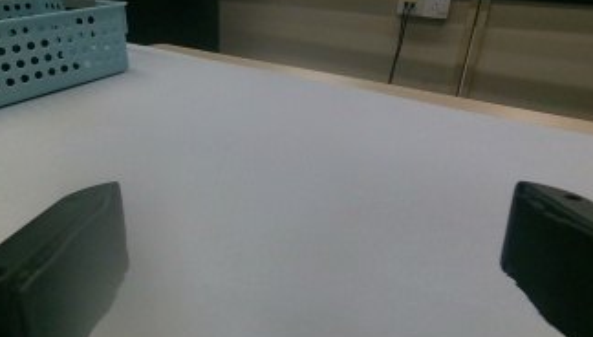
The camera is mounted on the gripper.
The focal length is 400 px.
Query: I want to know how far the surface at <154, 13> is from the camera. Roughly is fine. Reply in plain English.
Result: The surface at <154, 13> sits about 1.41 m away.
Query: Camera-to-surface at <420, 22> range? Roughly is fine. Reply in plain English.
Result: It's 1.45 m away.
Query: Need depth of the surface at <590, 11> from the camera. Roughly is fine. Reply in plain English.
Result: Its depth is about 1.25 m.
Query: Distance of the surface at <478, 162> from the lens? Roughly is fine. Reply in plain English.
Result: The camera is 0.33 m from the surface at <478, 162>.
